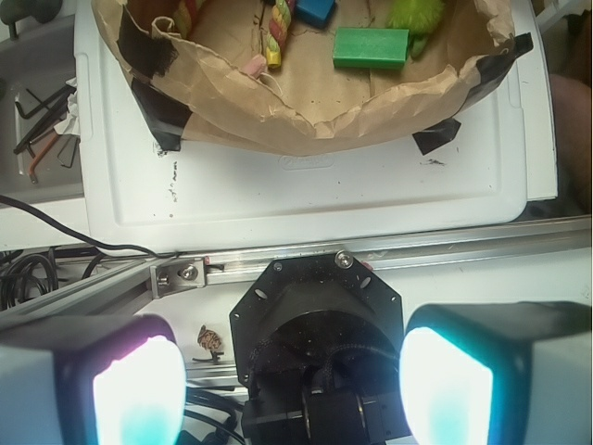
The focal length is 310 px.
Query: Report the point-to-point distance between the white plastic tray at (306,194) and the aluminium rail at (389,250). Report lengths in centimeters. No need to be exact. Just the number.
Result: 10
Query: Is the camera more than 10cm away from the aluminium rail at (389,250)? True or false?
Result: True
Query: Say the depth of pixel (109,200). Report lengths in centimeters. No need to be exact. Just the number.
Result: 31
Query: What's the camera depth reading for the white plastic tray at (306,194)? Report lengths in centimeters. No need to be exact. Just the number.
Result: 30
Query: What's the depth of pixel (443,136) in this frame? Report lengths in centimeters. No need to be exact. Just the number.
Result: 27
